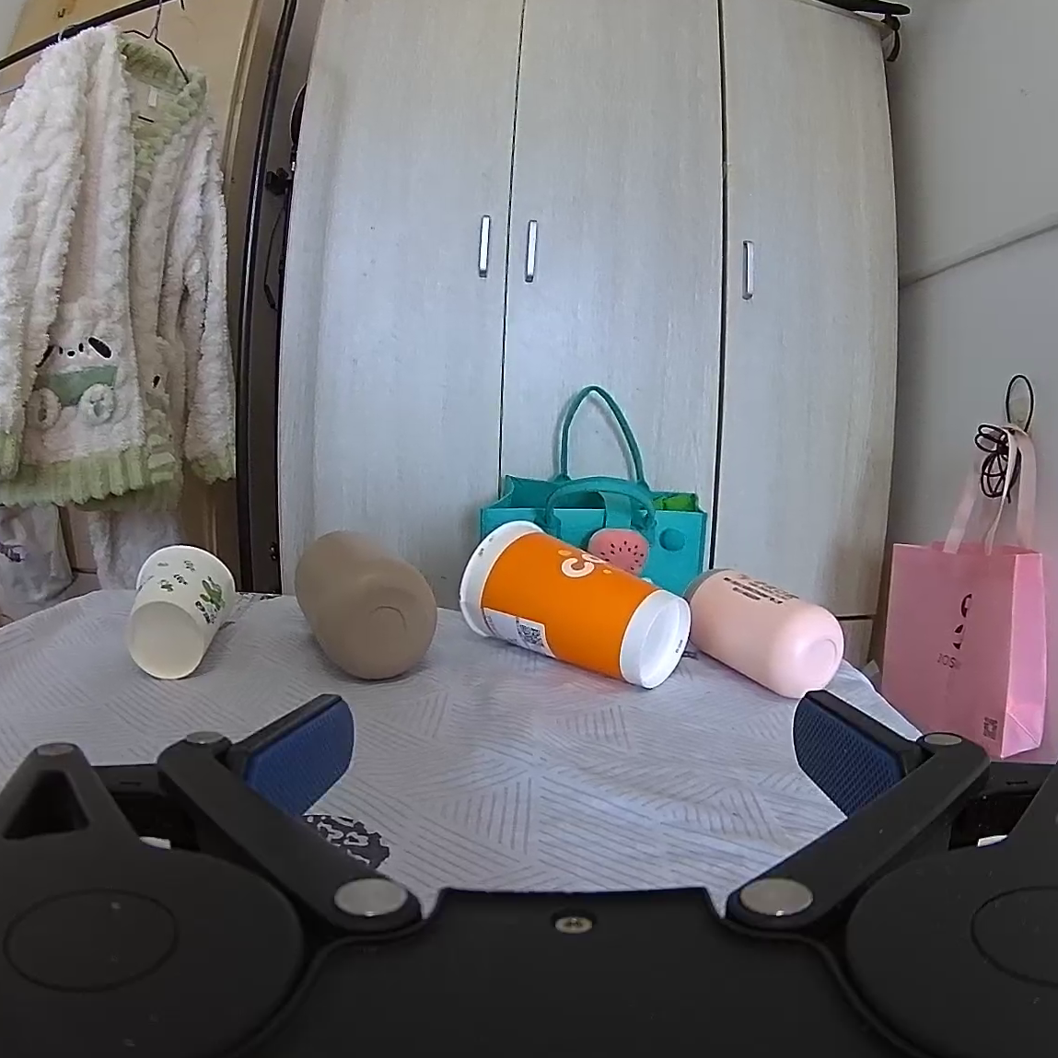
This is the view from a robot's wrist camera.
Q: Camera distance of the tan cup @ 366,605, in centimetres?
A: It's about 37.6 cm away.
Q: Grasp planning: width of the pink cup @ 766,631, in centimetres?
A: Best guess: 5.9 cm.
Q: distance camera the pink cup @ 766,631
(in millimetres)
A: 399 mm, roughly.
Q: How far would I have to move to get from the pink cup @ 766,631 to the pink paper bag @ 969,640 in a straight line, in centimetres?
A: Roughly 58.9 cm in a straight line.
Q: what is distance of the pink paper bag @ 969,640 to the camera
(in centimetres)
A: Roughly 80.4 cm from the viewpoint.
